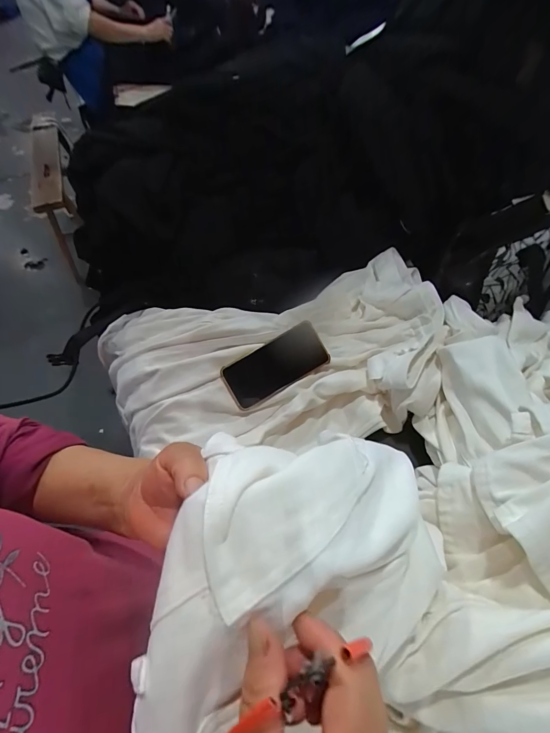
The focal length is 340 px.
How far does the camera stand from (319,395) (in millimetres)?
535

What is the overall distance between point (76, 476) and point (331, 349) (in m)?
0.406

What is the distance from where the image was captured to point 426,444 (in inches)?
19.76

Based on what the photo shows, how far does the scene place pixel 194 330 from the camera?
1.810ft

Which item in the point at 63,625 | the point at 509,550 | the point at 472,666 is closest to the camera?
the point at 63,625

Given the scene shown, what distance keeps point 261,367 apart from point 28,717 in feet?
1.427

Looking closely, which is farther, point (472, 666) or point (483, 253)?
point (483, 253)

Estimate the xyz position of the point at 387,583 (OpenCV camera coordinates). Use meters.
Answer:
(0.082, 0.159, 0.248)

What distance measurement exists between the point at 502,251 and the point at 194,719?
0.626 m

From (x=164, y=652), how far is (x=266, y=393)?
39.4cm

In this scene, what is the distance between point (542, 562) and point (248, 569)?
0.261m

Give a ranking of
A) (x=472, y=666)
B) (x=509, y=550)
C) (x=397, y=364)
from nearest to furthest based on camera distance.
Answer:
1. (x=472, y=666)
2. (x=509, y=550)
3. (x=397, y=364)

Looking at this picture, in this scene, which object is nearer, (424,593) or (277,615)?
(277,615)

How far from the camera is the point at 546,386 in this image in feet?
1.426

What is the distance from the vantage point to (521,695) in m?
0.249

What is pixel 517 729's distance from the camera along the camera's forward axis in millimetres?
240

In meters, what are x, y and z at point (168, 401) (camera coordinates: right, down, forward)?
(-0.168, 0.054, 0.531)

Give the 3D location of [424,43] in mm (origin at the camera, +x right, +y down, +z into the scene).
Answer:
(209, -452, 473)

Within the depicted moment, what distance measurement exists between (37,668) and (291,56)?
0.810 meters

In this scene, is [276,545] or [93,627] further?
[93,627]

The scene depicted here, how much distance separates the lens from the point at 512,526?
0.278 meters

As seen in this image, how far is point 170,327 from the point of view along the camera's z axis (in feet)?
1.948

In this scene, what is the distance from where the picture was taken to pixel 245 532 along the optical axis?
0.184 metres
